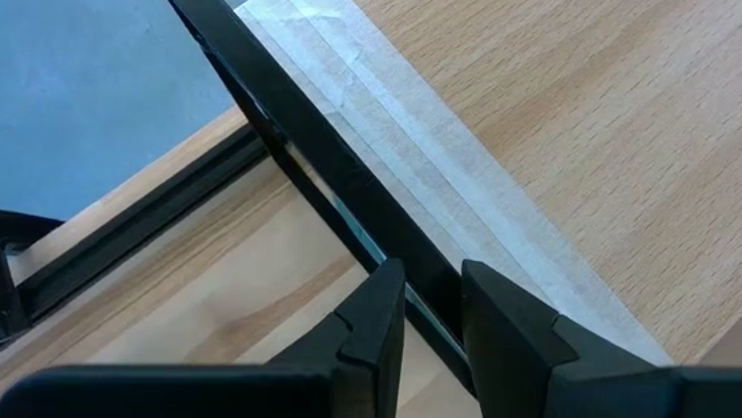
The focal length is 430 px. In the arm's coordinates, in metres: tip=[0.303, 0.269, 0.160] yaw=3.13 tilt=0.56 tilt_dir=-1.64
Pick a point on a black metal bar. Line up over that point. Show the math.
Black metal bar: pixel (283, 115)
Spot straight below the gripper: (440, 281)
Offset right in the picture ≈ -0.042 m
Offset up in the picture ≈ 0.046 m
Picture right, in the arm's axes = (cos(yaw), sin(yaw)) = (cos(3.13), sin(3.13)) = (-1.000, 0.012)
Picture up, in the arm's axes = (-sin(yaw), cos(yaw)) = (-0.012, -1.000)
Move = offset right · picture right + offset up · picture up = -0.042 · (-1.000, 0.012) + 0.046 · (-0.012, -1.000) = (0.041, -0.047) m
Goal = tip + move = (0.303, 0.269) + (0.041, -0.047) = (0.344, 0.222) m
Length of the move = √(0.041² + (-0.047)²) = 0.062 m
Already lined up (within 0.02 m)? 0.062 ≥ 0.02, so no
